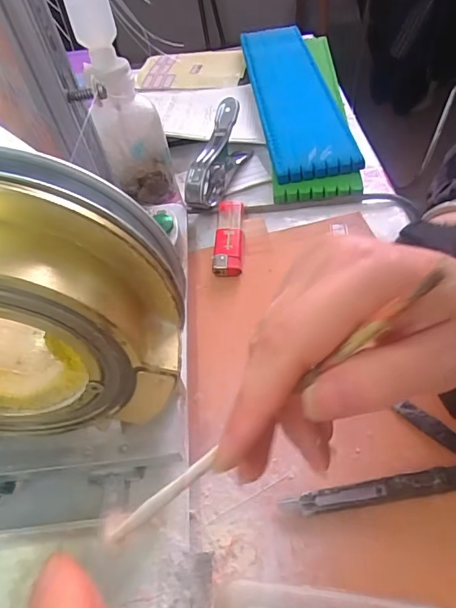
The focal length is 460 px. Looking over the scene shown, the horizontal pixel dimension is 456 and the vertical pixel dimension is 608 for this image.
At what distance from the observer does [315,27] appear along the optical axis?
1699 millimetres

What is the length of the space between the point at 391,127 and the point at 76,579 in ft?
5.531

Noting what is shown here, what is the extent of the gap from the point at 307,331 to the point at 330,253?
3.6cm

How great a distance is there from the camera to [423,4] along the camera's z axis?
0.988 meters

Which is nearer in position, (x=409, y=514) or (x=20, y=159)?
(x=20, y=159)

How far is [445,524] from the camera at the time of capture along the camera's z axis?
239mm

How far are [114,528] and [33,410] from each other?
5.5 cm

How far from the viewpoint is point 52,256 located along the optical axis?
0.145m

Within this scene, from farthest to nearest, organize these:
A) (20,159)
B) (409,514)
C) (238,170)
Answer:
1. (238,170)
2. (409,514)
3. (20,159)

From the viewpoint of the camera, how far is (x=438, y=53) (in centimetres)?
109.2

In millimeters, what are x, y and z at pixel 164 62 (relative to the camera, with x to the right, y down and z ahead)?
(-87, -339, 630)

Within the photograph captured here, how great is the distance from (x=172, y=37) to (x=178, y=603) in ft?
7.219

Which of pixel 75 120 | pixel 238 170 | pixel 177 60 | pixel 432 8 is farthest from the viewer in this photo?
pixel 432 8

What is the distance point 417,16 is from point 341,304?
114.8 cm

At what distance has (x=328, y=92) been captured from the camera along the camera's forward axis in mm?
495

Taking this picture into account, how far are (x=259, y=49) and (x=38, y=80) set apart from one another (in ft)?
1.260

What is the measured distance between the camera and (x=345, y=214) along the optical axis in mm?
396

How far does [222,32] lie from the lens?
2088mm

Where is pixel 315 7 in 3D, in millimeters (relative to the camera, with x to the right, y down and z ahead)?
(312, -1063, 1587)

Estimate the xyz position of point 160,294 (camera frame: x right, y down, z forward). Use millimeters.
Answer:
(-24, -4, 163)

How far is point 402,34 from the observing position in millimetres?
1048

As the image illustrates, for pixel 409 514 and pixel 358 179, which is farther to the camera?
pixel 358 179

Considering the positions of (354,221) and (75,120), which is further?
(354,221)
